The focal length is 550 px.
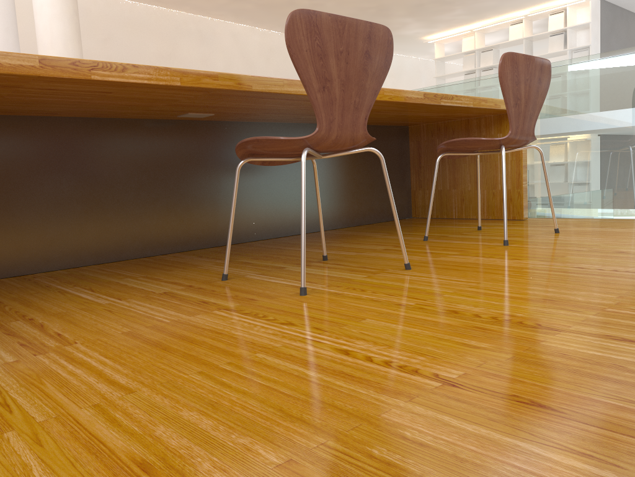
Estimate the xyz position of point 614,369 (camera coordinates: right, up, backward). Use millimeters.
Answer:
(412, -181, -761)

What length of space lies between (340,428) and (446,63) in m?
13.3

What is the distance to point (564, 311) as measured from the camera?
107 cm

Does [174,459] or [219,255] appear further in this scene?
[219,255]

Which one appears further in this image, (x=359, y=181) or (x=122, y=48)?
(x=122, y=48)

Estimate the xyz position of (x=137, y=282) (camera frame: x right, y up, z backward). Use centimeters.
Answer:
(-55, -13, -168)

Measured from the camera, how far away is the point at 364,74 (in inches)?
58.1

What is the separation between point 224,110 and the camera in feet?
6.88

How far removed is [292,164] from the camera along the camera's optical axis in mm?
2741

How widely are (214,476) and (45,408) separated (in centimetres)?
33

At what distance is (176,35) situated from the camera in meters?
8.28

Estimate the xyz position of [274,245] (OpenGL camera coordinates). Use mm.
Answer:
(-190, -29, -2422)

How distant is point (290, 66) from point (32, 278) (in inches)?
335

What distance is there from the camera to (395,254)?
6.32 ft

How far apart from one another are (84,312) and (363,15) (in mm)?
8541

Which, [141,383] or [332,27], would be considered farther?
[332,27]

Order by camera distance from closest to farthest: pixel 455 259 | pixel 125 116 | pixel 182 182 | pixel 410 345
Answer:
pixel 410 345
pixel 455 259
pixel 125 116
pixel 182 182

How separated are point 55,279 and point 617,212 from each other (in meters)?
2.47

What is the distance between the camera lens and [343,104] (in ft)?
4.75

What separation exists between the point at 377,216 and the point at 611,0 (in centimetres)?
781

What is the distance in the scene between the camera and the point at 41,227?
6.49 feet

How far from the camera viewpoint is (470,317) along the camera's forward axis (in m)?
1.07

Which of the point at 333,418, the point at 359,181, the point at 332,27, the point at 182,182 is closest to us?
the point at 333,418
